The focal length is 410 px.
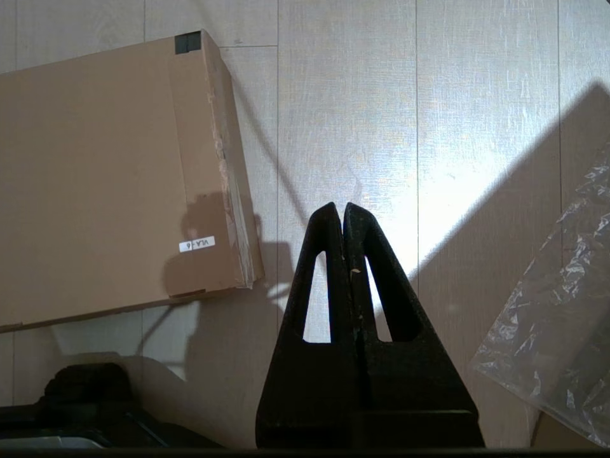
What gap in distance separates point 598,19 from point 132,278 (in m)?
0.690

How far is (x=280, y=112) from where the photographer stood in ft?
1.934

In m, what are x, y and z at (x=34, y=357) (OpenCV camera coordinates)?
(-0.397, 0.189, 0.600)

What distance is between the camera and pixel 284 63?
59.1 centimetres

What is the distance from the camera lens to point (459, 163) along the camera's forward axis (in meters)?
0.566

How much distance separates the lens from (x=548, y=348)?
546mm

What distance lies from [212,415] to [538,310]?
1.559ft

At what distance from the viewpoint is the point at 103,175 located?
0.464 meters

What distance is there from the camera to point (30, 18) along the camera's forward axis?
0.616 meters

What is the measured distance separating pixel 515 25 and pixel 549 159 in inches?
7.58

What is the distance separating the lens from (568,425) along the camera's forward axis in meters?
0.531

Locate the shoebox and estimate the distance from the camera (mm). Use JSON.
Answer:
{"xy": [83, 184], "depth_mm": 464}

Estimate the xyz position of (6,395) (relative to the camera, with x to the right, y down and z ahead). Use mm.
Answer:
(-437, 244, 599)

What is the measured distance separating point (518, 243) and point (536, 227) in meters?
0.033

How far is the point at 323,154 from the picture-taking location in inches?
22.94
